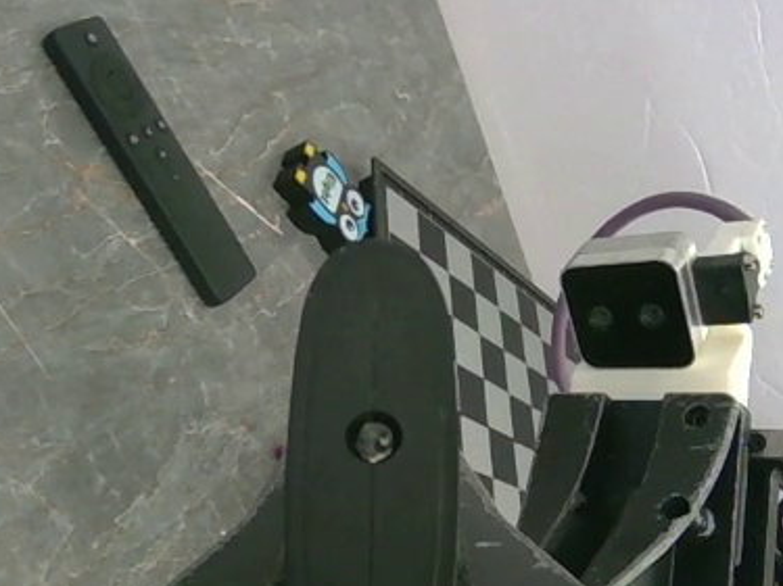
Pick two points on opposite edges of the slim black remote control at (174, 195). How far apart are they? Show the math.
Physical span ≈ 14.9 cm
Opposite edges: (68, 26), (235, 293)
Span in the image = √((235 - 68)² + (293 - 26)²) = 315 px
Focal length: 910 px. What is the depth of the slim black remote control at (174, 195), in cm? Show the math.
Depth = focal length × physical span / span in the image = 910 × 14.9 / 315 = 43.0 cm
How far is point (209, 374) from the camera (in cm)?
44.7
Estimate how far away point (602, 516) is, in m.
0.27
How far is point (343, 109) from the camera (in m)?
0.63
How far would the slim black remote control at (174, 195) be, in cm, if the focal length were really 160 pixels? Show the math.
Depth = focal length × physical span / span in the image = 160 × 14.9 / 315 = 7.6 cm
